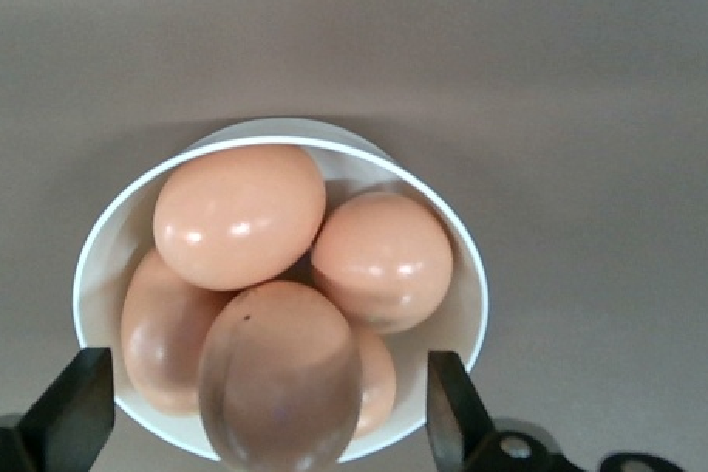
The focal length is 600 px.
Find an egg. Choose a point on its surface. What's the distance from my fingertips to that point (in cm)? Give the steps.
Where the fingertips would meet: at (274, 369), depth ≈ 16.4 cm
Egg: at (282, 383), depth ≈ 13.8 cm
Ahead = object depth - fingertip depth = 13.8 - 16.4 = -2.6 cm
Right of the fingertips ≈ 0.3 cm
Down from the fingertips ≈ -0.6 cm
Distance = √(ahead² + right² + down²) = √((-2.6)² + 0.3² + (-0.6)²) = 2.7 cm
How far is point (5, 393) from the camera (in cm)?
23.6
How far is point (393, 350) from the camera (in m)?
0.187
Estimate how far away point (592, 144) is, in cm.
19.7
